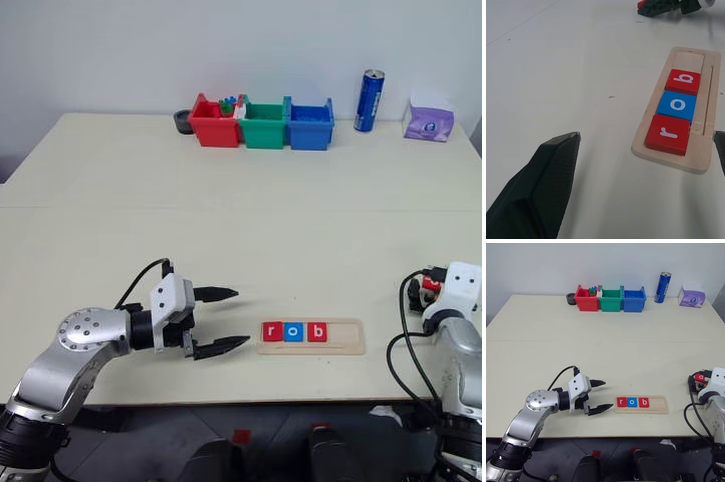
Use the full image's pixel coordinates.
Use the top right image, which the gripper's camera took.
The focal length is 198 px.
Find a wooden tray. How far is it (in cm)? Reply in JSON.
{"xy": [710, 150], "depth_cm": 16.2}
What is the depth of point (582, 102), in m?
0.211
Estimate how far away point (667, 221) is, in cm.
13.0
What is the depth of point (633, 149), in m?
0.164
